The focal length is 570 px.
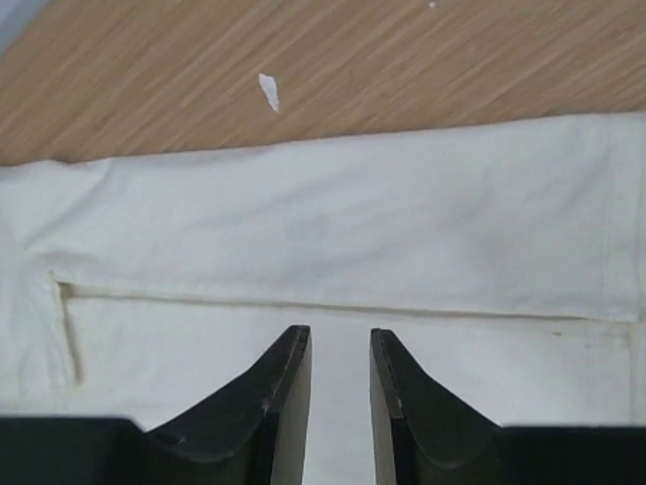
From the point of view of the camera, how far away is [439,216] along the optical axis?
33.1cm

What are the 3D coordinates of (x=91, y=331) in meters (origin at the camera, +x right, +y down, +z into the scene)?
(-0.184, 0.071, 0.453)

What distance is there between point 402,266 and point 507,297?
0.06 meters

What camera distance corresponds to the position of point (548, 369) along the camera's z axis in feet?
0.99

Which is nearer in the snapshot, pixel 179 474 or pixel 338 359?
pixel 179 474

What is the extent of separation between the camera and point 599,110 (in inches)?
11.59

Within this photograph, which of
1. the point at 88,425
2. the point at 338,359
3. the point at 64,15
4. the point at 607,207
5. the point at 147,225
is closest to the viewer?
the point at 88,425

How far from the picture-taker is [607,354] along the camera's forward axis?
0.947ft

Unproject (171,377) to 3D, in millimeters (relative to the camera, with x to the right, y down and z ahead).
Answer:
(-111, 100, 416)

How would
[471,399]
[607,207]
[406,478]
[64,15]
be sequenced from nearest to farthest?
1. [406,478]
2. [607,207]
3. [471,399]
4. [64,15]

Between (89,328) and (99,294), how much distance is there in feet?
0.10

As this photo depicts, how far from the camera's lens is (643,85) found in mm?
285

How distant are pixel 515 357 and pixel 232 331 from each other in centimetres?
19.1

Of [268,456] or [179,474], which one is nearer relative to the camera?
[179,474]

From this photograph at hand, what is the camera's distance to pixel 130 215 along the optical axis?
43.5 centimetres

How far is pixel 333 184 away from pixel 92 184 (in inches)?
8.18

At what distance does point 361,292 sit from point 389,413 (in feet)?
0.86

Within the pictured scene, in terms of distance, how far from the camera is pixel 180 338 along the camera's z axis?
1.357ft

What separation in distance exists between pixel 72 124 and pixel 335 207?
0.804 ft

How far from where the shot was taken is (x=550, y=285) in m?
0.30

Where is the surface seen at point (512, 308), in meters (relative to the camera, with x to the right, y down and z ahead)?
(0.107, 0.037, 0.310)

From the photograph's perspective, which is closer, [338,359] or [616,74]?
[616,74]

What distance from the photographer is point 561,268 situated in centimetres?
30.0
